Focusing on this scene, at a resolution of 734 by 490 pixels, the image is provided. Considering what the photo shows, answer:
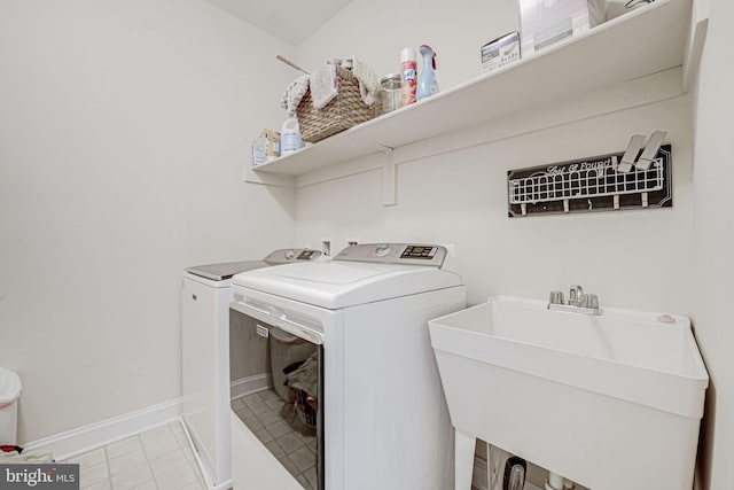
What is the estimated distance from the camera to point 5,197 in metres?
1.50

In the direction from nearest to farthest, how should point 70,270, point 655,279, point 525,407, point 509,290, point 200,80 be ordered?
1. point 525,407
2. point 655,279
3. point 509,290
4. point 70,270
5. point 200,80

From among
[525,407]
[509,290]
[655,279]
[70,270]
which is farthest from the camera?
[70,270]

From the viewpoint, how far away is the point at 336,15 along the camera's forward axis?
7.32ft

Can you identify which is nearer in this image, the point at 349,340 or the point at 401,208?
the point at 349,340

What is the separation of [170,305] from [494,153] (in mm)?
2117

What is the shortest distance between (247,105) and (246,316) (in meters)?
1.79

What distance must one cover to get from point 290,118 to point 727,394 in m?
2.22

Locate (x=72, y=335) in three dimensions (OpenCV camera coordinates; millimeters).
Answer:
(-1613, 497, 1676)

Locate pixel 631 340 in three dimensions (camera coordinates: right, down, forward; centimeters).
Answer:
(84, 30, 97)

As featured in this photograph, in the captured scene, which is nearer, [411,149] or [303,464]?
[303,464]

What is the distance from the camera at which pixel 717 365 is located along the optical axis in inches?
23.5

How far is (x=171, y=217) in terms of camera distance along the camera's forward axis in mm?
1982

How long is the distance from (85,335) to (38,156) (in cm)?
98

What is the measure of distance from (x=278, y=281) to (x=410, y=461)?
0.79 m

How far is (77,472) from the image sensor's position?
148cm

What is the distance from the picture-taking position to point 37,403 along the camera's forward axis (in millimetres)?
1579

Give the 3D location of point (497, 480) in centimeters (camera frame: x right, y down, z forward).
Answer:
(49, 89, 116)

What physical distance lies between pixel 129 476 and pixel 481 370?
70.7 inches

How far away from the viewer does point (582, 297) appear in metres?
1.09

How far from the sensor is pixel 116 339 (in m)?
1.80

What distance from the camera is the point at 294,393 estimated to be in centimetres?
103

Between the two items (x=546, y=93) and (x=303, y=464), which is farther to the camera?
(x=546, y=93)
